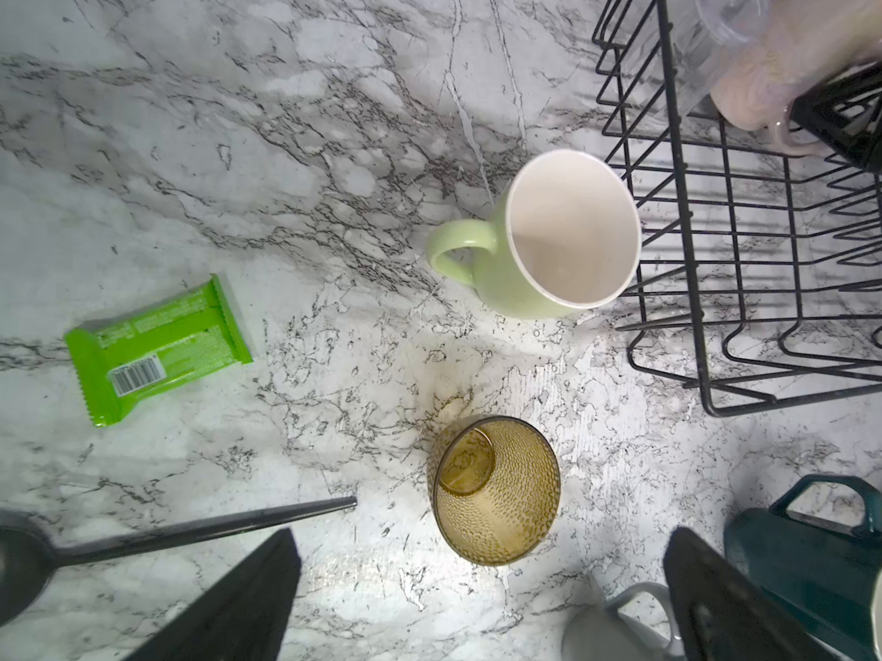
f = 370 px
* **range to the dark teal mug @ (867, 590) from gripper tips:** 11.9 inches
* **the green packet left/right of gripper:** left
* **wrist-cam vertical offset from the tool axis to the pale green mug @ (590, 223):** up by 1.7 inches
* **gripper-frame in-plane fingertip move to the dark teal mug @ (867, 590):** right by 9.8 inches, down by 5.9 inches
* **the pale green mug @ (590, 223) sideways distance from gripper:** right by 2.9 inches
